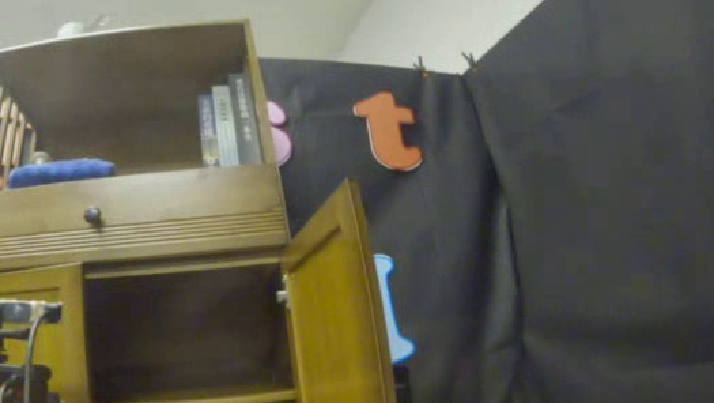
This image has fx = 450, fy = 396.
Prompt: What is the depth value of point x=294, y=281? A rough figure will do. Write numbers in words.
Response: fifty-eight centimetres

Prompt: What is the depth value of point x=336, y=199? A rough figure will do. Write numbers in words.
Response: forty-one centimetres

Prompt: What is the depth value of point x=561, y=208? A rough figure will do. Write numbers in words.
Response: one hundred fourteen centimetres

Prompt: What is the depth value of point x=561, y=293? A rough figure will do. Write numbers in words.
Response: one hundred seven centimetres

